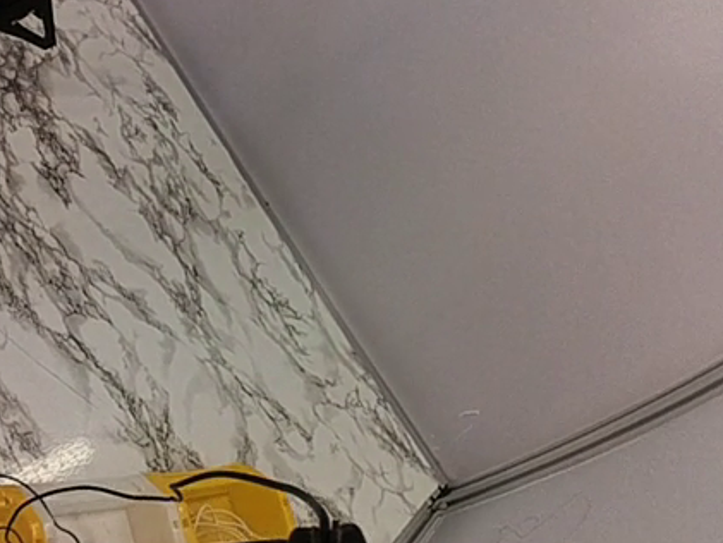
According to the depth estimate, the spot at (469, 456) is 848 mm from the camera.
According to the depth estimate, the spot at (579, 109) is 668 mm from the camera.
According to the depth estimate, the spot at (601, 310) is 711 mm from the camera.
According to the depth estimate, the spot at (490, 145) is 734 mm from the camera.
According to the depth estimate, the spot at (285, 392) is 720 mm from the camera.
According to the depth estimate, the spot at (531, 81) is 689 mm from the camera.
